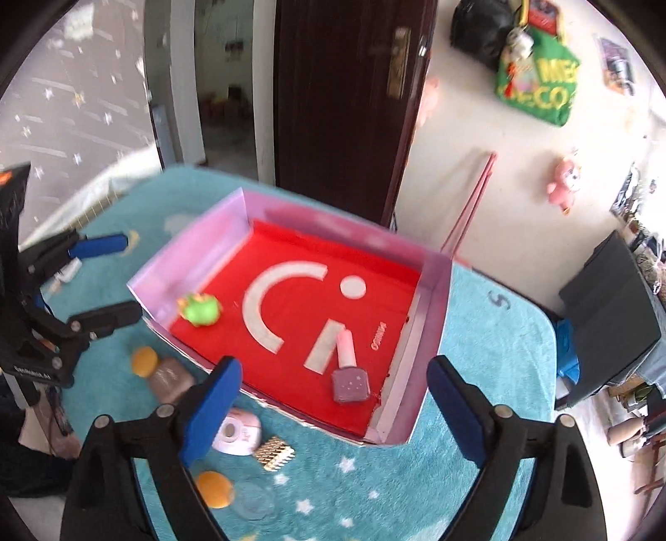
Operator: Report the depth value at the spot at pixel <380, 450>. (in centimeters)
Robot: 19.4 cm.
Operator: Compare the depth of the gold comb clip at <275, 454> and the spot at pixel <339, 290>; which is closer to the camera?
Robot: Closer: the gold comb clip at <275, 454>
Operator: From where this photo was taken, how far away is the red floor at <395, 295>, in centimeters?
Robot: It's about 31.4 cm away.
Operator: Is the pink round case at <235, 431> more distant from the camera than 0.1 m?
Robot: Yes.
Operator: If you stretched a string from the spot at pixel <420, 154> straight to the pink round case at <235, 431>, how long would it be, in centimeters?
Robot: About 123.2 cm, straight-line.
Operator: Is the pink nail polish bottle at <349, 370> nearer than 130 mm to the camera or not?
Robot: No.
